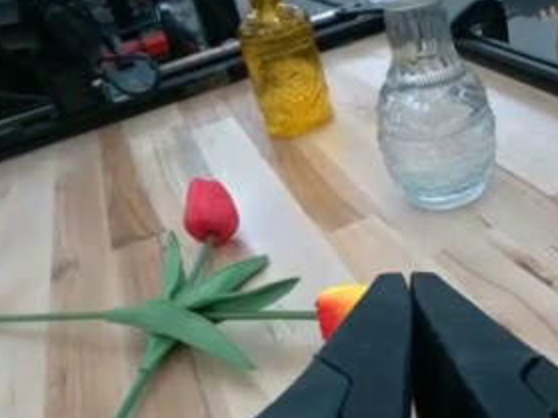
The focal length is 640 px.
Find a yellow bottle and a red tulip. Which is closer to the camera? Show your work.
Yellow bottle: at (279, 37), depth: about 52.6 cm
Red tulip: at (211, 219), depth: about 40.7 cm
Comparison: 40.7 < 52.6
Closer to the camera: red tulip
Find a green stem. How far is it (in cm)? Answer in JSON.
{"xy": [43, 317], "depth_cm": 39.2}
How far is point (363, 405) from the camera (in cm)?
6.2
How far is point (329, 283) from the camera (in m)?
0.366
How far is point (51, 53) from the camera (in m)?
0.665
